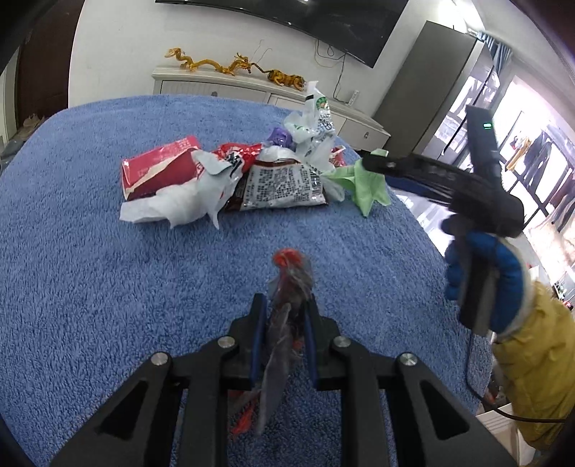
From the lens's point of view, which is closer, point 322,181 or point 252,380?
point 252,380

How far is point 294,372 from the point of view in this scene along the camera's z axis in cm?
11.1

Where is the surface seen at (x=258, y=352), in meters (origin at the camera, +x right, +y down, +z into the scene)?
(-0.010, 0.043, 0.079)

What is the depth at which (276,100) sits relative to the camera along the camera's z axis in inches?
41.50

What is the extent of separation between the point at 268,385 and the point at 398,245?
212 millimetres

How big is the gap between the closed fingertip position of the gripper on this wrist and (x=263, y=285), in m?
0.019

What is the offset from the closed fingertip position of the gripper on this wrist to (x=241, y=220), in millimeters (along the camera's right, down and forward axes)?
(-34, -52, 41)

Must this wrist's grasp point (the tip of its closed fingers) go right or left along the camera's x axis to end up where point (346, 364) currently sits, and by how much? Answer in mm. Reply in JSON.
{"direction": "right", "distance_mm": 22}

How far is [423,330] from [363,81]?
195.2cm

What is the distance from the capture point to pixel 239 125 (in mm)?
290

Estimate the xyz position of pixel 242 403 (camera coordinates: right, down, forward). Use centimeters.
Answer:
(-2.1, 8.1, 8.8)

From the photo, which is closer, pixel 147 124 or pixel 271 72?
pixel 147 124

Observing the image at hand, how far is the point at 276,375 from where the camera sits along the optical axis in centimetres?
9.5

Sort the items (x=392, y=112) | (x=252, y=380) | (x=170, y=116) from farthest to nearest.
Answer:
(x=392, y=112), (x=170, y=116), (x=252, y=380)

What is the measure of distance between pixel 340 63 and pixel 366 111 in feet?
1.937

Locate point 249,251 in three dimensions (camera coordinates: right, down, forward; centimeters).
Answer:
(-2.5, 0.7, 15.6)

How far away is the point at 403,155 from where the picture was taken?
1597mm

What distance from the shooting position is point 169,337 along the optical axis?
100mm

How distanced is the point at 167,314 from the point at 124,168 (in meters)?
0.117

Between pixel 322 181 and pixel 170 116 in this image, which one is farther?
pixel 170 116

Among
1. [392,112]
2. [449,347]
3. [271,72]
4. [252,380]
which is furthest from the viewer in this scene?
[392,112]

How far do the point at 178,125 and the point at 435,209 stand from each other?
2.545 metres

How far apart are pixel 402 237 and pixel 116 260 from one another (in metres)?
0.293

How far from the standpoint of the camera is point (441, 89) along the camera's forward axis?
110.4 cm

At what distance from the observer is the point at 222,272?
13.8cm

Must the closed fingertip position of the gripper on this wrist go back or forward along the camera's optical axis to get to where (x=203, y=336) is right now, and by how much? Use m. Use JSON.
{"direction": "back", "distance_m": 0.023}

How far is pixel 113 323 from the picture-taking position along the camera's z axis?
89 millimetres
